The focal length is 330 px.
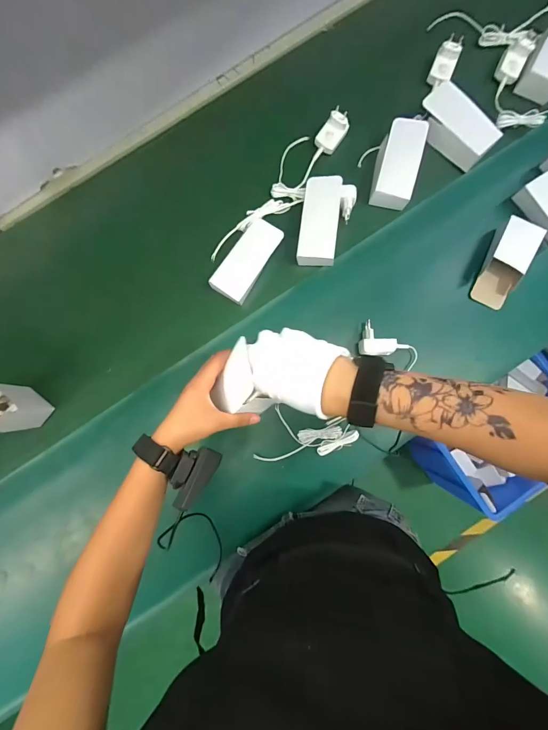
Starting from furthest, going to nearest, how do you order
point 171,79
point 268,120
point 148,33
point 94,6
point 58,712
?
1. point 268,120
2. point 171,79
3. point 148,33
4. point 94,6
5. point 58,712

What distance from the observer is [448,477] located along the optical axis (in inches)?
44.73

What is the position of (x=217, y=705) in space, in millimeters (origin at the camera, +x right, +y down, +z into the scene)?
(-34, 204, 199)

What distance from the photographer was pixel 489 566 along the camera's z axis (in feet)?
3.964

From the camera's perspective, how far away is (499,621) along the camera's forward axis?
1125 mm

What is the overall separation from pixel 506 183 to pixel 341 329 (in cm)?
41.8

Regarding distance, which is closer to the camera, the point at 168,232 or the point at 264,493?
the point at 264,493

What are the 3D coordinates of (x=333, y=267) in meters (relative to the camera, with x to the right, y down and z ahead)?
(0.109, -0.178, 0.610)

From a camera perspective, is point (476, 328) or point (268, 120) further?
point (268, 120)

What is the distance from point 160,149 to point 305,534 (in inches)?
29.67

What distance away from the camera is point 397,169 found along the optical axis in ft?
1.937

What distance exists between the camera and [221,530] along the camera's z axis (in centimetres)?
56.9

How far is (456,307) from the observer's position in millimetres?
604

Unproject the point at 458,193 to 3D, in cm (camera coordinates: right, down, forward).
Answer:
(34.8, -32.5, 62.9)

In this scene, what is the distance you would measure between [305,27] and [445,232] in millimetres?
487

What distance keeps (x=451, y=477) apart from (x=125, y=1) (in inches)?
55.63

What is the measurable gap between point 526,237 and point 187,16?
0.720 meters

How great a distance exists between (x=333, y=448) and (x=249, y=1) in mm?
835

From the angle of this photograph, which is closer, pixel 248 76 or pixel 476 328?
pixel 476 328

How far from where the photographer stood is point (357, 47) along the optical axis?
2.192 feet

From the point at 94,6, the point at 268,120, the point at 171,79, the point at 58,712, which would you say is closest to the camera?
the point at 58,712

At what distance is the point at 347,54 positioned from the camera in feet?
2.215

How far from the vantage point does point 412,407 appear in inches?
10.45
